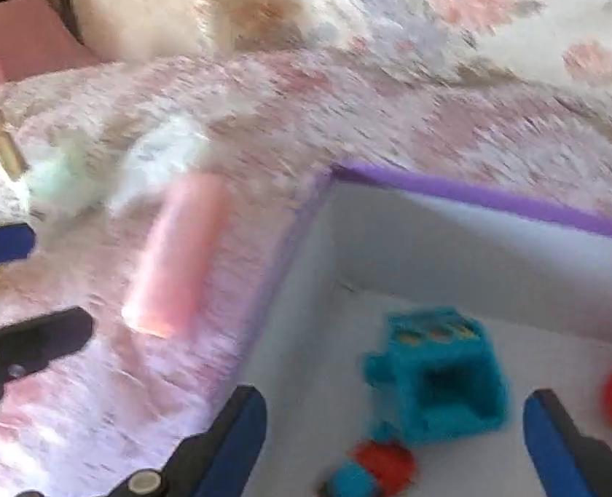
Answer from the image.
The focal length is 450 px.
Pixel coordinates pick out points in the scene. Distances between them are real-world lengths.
[request] How far apart, point to point, are the spot at pixel <396, 193> and the spot at pixel <299, 161>? A rough figure will do.
[reply] Estimated: 206 mm.
[request] Is it more than 2000 mm from the camera to the spot at pixel <485, 38>?
[reply] nope
[request] depth from camera for the spot at pixel <299, 161>
A rough figure will do.
[reply] Around 426 mm.
[request] Which is further into the scene, the spot at pixel <543, 151> or the spot at pixel <396, 193>?
[reply] The spot at pixel <543, 151> sits farther back.
